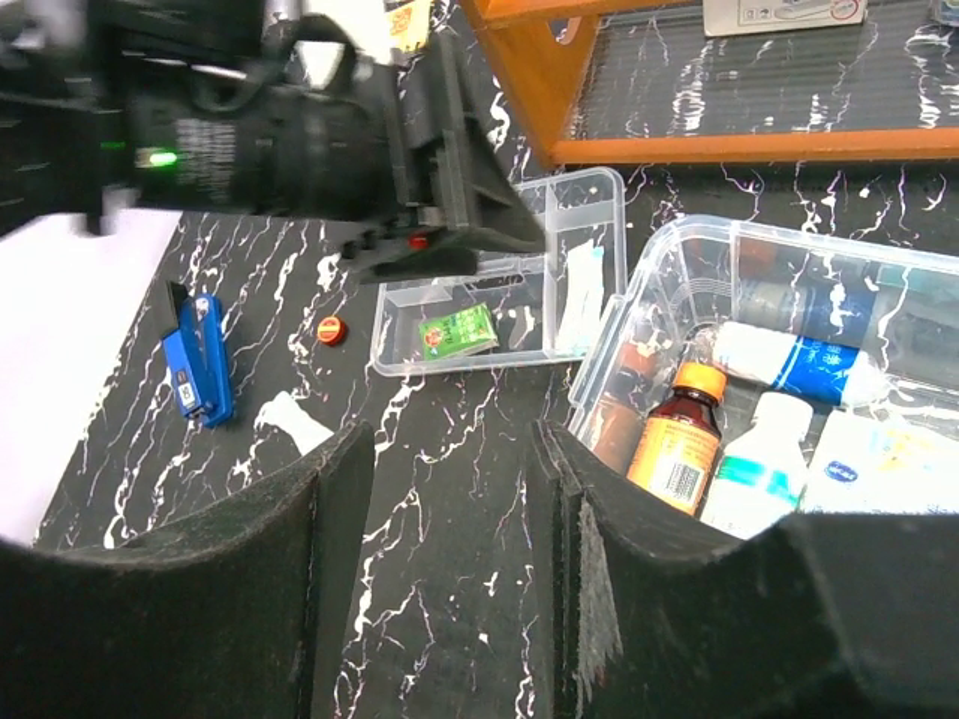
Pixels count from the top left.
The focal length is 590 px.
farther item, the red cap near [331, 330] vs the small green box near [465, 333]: red cap
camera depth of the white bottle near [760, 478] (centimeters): 31.4
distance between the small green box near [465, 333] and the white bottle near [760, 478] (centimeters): 22.6
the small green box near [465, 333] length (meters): 0.058
